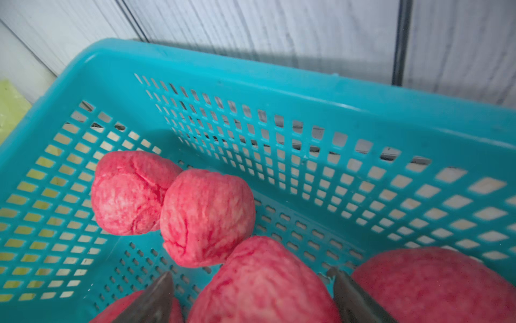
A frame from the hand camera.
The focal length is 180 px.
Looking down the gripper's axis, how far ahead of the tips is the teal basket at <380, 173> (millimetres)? 28
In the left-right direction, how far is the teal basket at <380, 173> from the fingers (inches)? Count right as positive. 2.8
